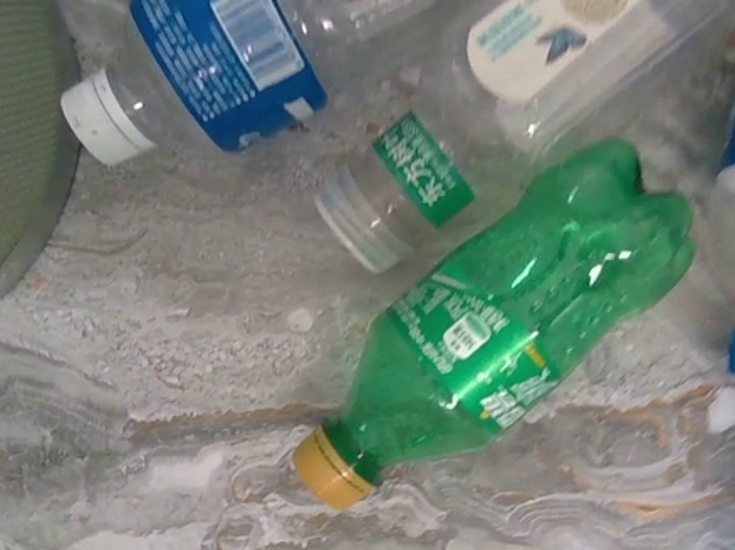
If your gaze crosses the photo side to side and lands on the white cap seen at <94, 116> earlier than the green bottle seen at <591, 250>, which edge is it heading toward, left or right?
right
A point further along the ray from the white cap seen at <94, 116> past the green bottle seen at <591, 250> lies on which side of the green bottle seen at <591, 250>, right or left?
right
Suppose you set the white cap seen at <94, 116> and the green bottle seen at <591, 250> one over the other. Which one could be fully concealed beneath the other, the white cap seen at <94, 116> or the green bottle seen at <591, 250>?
the white cap
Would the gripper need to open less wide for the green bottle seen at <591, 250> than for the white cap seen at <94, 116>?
no
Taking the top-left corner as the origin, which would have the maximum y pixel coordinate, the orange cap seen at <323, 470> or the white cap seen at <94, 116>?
the orange cap
